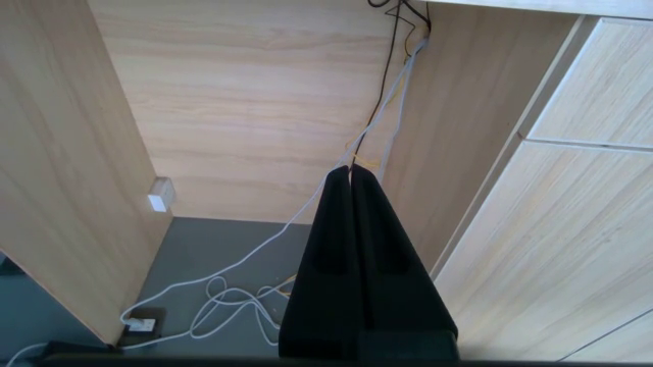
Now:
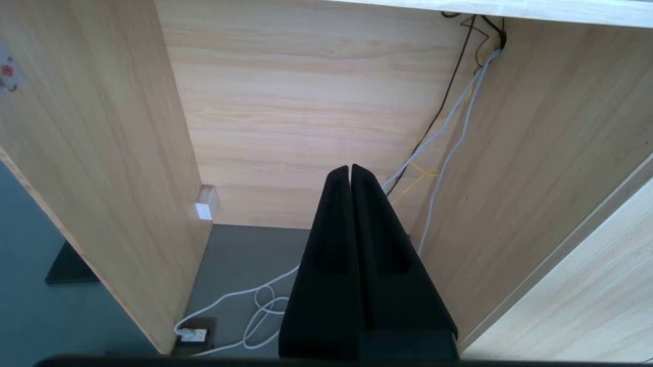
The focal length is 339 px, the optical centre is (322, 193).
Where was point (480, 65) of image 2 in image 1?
[409, 55]
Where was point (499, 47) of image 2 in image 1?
[426, 36]
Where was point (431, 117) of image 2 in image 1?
[373, 108]
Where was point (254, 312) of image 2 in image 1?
[204, 302]
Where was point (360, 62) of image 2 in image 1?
[294, 53]
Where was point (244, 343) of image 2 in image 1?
[191, 332]
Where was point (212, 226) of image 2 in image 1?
[172, 219]
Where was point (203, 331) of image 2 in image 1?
[152, 321]
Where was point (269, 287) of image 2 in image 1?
[222, 279]
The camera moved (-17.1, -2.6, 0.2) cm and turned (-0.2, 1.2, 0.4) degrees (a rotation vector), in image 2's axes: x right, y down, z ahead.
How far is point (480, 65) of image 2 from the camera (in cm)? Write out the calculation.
Match in image 1: (409, 55)
Lens distortion: small
Corrected for the turn = (409, 55) rotated by (0.2, -1.2, -0.4) degrees = (401, 54)
Parallax in x = 401 - 480 = -79 px
Pixels from centre = 401 - 322 = 79 px
Depth = (focal length · move right - pixels from centre · move ahead) / parallax = (339 · (-17.1) - 79 · 0.2) / (-79) = (-5796.9 - 15.8) / (-79) = -5812.7 / (-79) = 73.6 cm
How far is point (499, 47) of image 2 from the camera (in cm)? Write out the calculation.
Match in image 1: (426, 36)
Lens distortion: small
Corrected for the turn = (426, 36) rotated by (0.2, -1.2, -0.4) degrees = (417, 35)
Parallax in x = 417 - 499 = -82 px
Pixels from centre = 417 - 322 = 95 px
Depth = (focal length · move right - pixels from centre · move ahead) / parallax = (339 · (-17.1) - 95 · 0.2) / (-82) = (-5796.9 - 19) / (-82) = -5815.9 / (-82) = 70.9 cm
